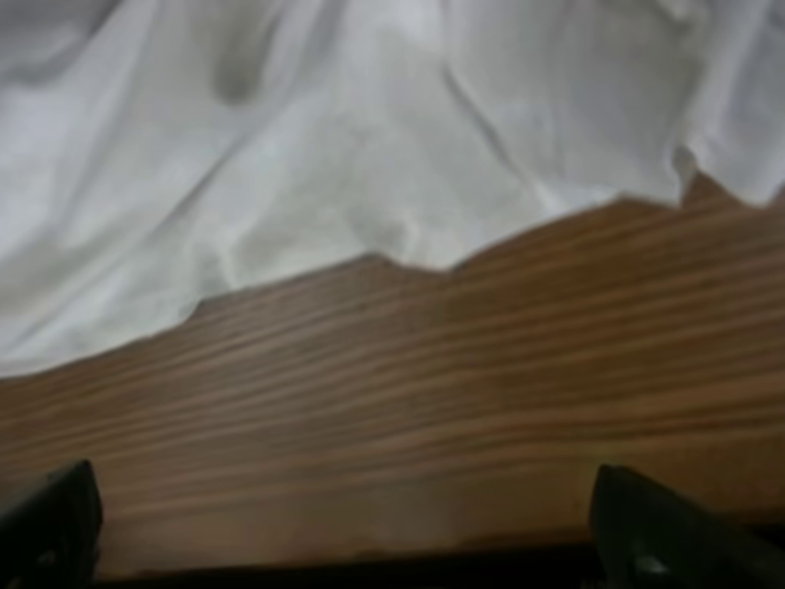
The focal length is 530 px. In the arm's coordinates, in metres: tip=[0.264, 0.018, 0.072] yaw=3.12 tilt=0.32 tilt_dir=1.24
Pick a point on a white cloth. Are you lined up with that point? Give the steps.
White cloth: at (120, 157)
Going straight down, the gripper lands at: (387, 222)
Error right in the image ≈ -0.080 m
Error up in the image ≈ 0.013 m
Image right, in the arm's axes = (cos(yaw), sin(yaw)) = (cos(3.12), sin(3.12)) = (-1.000, 0.022)
Image up, in the arm's axes = (-sin(yaw), cos(yaw)) = (-0.022, -1.000)
Move = error right × image right + error up × image up = -0.080 × (-1.000, 0.022) + 0.013 × (-0.022, -1.000) = (0.080, -0.015) m
New position = tip + move = (0.264, 0.018) + (0.080, -0.015) = (0.344, 0.003) m
Distance to move = √(0.080² + (-0.015)²) = 0.081 m
Lined up (within 0.02 m)? 0.081 ≥ 0.02, so no
